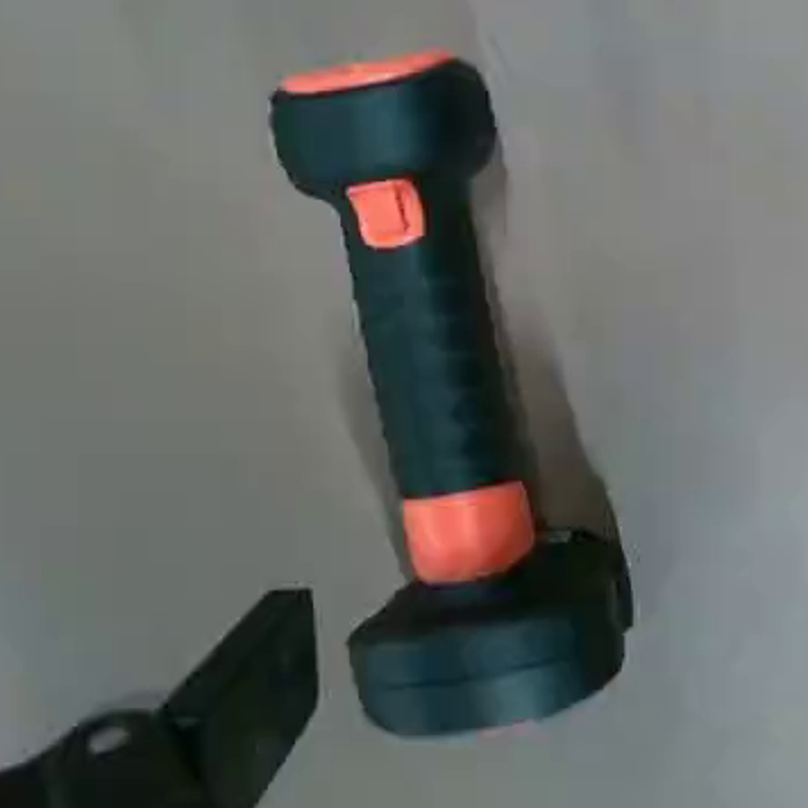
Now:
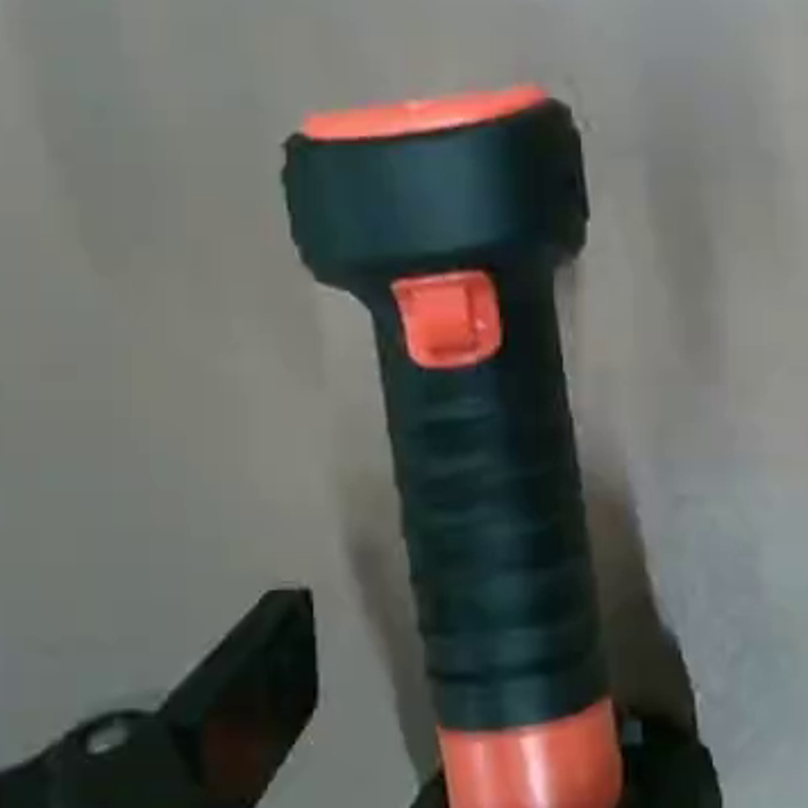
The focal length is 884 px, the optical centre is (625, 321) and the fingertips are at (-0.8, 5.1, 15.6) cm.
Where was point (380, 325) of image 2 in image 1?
[342, 218]
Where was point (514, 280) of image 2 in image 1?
[431, 185]
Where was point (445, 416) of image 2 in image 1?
[389, 281]
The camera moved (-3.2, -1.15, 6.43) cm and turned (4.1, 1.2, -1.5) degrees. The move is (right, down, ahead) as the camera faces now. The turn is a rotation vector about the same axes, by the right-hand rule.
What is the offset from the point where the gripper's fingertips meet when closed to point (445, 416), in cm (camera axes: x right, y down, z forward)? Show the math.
In image 1: (389, 281)
Lens distortion: small
With the camera's turn undone = (389, 281) rotated by (-4.1, -1.2, 1.5) degrees = (370, 338)
Disparity in y = 338 − 416 = -78 px
Pixels from centre = 338 − 321 = 17 px
Depth = (focal length × move down − pixels from centre × move ahead) / disparity = (884 × (-1.15) − 17 × 6.43) / (-78) = (-1016.6 − 109.31) / (-78) = -1125.91 / (-78) = 14.4 cm
Right of the camera = (x − centre x) × depth / focal length = (445 − 625) × 14.4 / 884 = -2.9 cm
Down from the camera = (y − centre y) × depth / focal length = (416 − 321) × 14.4 / 884 = 1.5 cm
From the fingertips = (right, down, depth) − fingertips = (-2.9, 1.5, 14.4) − (-0.8, 5.1, 15.6) = (-2.1, -3.6, -1.2) cm
Would the fingertips close on that exact spot? no
